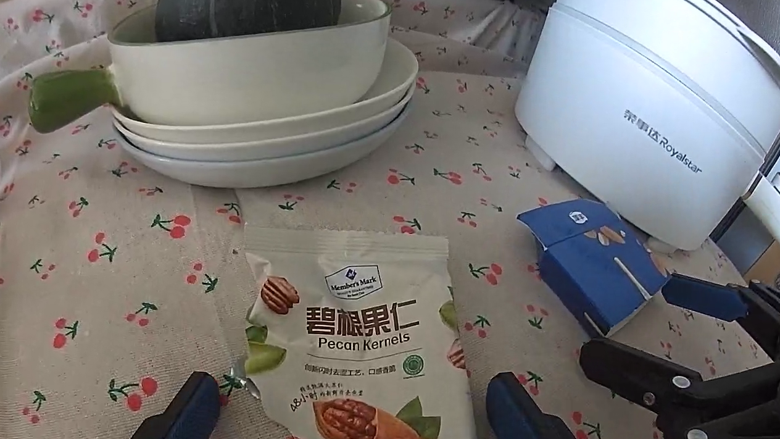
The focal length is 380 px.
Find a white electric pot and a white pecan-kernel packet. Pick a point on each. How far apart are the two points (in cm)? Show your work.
White electric pot: at (644, 104), depth ≈ 16.3 cm
White pecan-kernel packet: at (360, 352), depth ≈ 12.3 cm
Gap in the image plane ≈ 21.6 cm
Depth gap = 16.3 - 12.3 = 4.0 cm
Total distance = sqrt(gap in the image plane^2 + depth gap^2) = sqrt(21.6^2 + 4.0^2) = 22.0 cm
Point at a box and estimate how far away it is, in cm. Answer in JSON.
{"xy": [589, 260], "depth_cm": 15.3}
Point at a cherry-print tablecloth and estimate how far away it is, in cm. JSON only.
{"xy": [89, 290], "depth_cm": 12.3}
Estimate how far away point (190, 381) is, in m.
0.101
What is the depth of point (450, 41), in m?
0.311
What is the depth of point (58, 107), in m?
0.120
